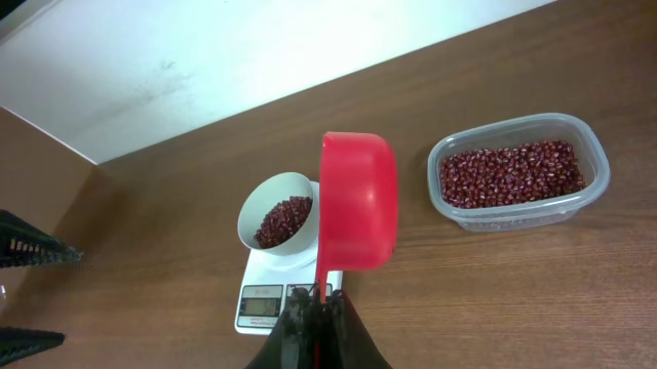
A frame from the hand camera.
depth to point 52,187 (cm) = 94.4
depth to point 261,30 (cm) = 64.9
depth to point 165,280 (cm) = 59.3
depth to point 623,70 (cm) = 42.8
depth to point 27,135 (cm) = 92.0
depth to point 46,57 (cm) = 75.0
